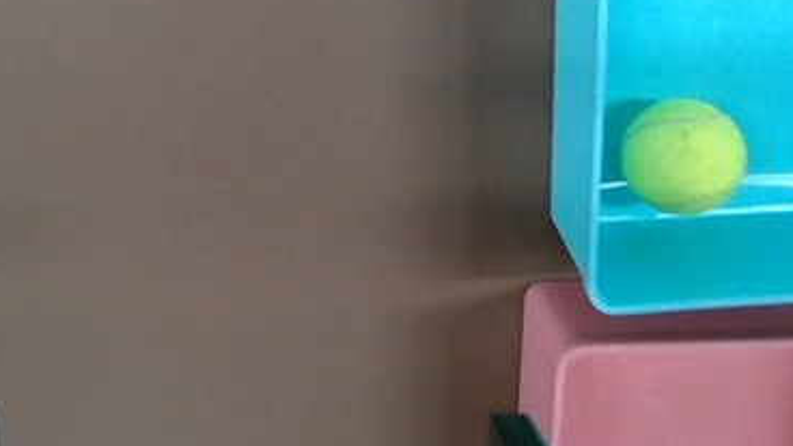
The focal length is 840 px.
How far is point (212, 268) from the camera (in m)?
0.494
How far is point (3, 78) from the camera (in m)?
0.459
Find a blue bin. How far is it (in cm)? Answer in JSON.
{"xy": [580, 20], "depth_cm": 40.4}
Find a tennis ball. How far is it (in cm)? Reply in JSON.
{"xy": [686, 158], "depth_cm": 43.6}
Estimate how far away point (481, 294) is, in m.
0.504
